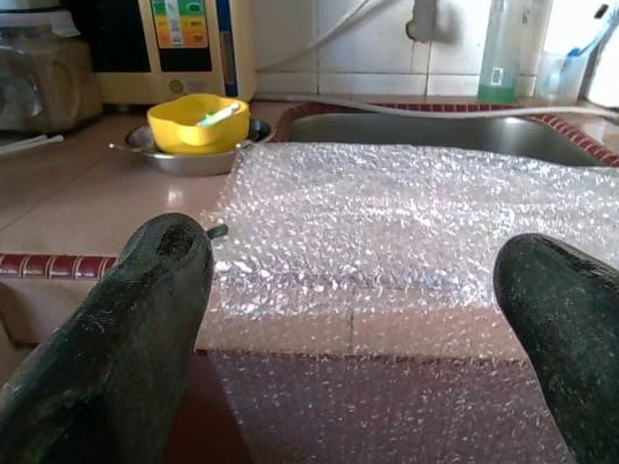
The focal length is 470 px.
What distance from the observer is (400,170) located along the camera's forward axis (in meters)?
0.409

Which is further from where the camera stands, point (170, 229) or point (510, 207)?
point (510, 207)

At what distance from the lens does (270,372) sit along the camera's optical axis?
38.0 cm

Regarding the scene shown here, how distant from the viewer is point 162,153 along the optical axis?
0.488 m

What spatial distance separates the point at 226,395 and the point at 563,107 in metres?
0.629

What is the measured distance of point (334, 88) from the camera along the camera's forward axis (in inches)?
31.87

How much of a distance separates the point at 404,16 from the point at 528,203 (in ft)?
1.689

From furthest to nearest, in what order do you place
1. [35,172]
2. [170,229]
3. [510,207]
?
[35,172], [510,207], [170,229]

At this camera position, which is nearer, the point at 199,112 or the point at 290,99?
the point at 199,112

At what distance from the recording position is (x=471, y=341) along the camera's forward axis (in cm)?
32.3

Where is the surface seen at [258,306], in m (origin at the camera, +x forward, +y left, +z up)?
(0.325, 0.036, -0.052)

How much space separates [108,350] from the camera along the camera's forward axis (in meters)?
0.062

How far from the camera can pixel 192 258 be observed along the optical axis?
9.0 centimetres

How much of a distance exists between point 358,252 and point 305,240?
0.041 meters

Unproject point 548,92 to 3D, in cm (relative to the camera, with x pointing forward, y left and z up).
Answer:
(73.4, -39.0, 22.8)

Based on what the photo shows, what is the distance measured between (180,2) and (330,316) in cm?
49.2

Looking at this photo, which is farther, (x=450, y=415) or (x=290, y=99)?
(x=290, y=99)

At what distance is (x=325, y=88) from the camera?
81.0cm

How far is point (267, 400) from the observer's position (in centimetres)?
41.1

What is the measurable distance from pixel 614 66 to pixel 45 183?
81.4 centimetres

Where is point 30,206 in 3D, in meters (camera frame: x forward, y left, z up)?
(0.430, 0.255, 0.023)

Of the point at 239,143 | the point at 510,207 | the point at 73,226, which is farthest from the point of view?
the point at 239,143

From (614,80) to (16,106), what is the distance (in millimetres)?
862
